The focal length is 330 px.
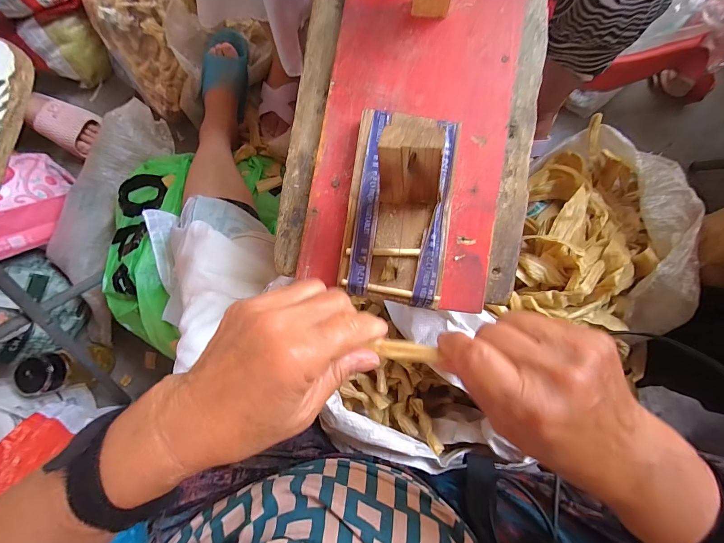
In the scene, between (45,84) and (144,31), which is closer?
(144,31)

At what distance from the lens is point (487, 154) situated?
30.0 centimetres

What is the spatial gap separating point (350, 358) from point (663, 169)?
61.2cm

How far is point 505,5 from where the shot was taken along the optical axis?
310mm

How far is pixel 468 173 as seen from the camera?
30.0 cm

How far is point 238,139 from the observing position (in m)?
0.741

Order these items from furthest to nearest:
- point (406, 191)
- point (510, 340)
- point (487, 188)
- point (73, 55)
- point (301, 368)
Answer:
point (73, 55) → point (487, 188) → point (406, 191) → point (510, 340) → point (301, 368)

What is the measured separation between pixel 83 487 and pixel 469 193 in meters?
0.328

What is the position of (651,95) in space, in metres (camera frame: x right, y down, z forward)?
(0.615, -0.372, 0.703)

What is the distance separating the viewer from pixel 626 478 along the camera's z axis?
17.5 cm

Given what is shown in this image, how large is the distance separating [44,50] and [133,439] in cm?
98.5

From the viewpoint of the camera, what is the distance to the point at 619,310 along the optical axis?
51.1cm

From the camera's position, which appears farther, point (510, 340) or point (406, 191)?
point (406, 191)

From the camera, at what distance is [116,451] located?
179mm

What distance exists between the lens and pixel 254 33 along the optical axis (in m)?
0.692

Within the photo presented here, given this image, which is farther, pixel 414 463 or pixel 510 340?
pixel 414 463

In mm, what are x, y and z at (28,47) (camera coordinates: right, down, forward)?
(-728, -490, 726)

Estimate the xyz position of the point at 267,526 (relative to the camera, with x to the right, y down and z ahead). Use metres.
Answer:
(-0.085, 0.229, 0.301)

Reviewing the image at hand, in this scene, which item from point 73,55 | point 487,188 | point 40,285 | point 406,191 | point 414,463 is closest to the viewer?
point 406,191

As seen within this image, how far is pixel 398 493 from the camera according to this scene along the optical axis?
325mm

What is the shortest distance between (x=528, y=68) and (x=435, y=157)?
0.623 feet

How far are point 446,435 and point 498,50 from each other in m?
0.448

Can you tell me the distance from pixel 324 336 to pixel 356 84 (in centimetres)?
24.9
